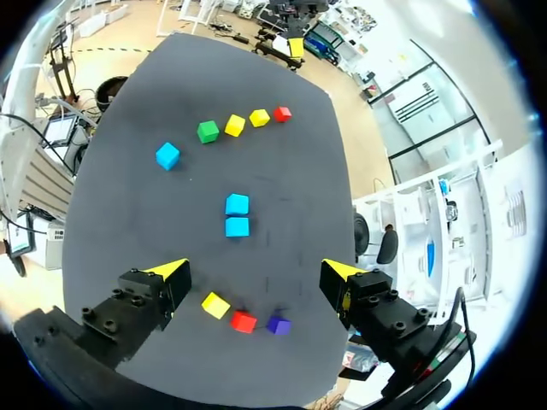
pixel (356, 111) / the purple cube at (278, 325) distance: 351.9 centimetres
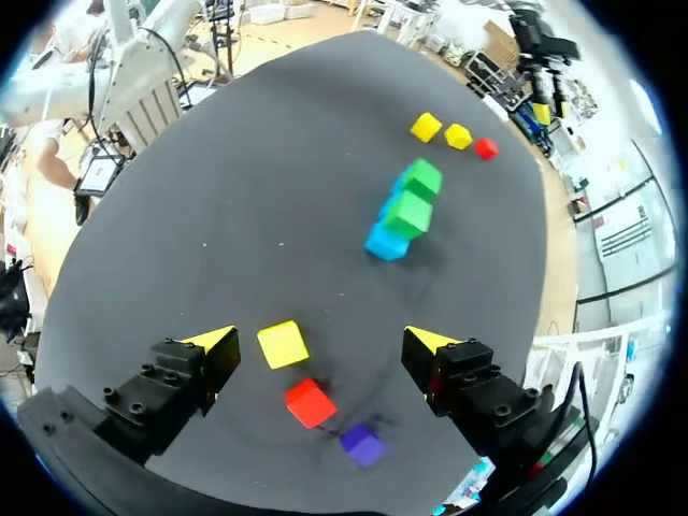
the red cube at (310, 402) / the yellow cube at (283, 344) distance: 5.4 centimetres
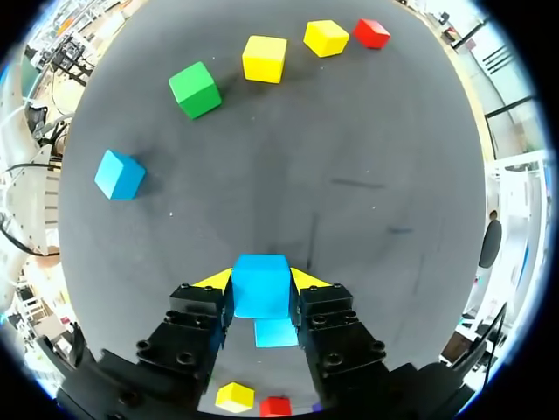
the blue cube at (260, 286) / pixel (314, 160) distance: 9.6 centimetres
